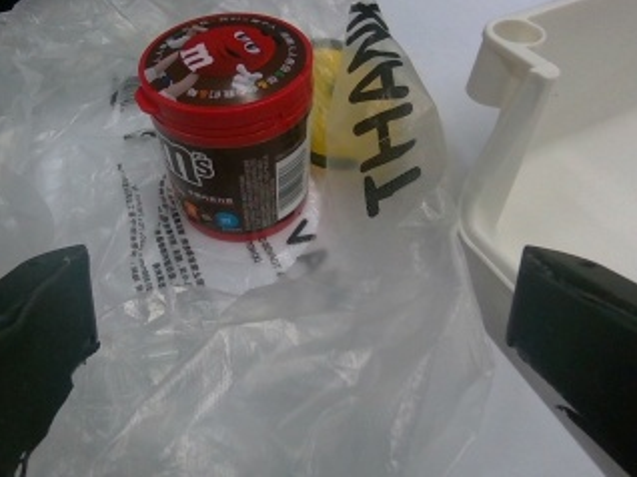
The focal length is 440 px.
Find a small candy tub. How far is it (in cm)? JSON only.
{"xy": [231, 123], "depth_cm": 14.4}
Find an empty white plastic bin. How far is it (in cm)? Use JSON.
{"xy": [577, 177], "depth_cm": 20.7}
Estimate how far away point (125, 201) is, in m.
0.20
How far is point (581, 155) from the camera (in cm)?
21.6
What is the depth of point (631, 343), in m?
0.06
